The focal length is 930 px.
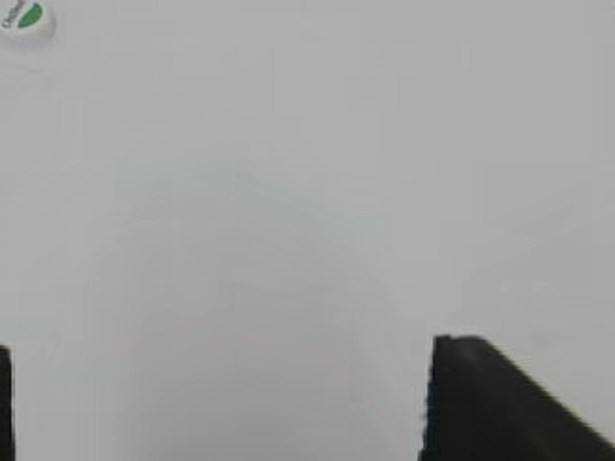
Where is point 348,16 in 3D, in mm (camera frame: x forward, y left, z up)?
(503, -22, 116)

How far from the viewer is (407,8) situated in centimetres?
50.9

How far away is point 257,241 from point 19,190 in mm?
113

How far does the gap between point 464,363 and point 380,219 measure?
31.8 cm

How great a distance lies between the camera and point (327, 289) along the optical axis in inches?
15.86

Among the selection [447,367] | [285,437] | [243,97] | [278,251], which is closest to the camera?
[447,367]

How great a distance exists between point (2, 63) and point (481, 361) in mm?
411

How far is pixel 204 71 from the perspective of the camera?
18.65 inches

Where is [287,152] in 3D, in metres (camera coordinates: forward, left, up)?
(0.446, 0.010, 0.037)

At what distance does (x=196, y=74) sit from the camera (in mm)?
472

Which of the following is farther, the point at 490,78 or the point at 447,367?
the point at 490,78

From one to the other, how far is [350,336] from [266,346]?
3.5cm

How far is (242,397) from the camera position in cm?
37.1

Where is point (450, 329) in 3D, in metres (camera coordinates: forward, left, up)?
(0.396, -0.059, -0.041)

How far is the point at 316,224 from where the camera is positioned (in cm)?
42.2

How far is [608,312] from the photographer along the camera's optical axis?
40.5 cm

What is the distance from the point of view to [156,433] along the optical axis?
36.0cm

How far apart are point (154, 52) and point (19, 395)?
0.651 ft

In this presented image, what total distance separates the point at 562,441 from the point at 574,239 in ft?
1.133

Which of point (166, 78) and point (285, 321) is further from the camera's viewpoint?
point (166, 78)

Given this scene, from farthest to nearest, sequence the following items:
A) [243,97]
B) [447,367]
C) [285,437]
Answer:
[243,97]
[285,437]
[447,367]

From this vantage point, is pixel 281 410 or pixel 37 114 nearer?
pixel 281 410

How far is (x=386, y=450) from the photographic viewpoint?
363 mm
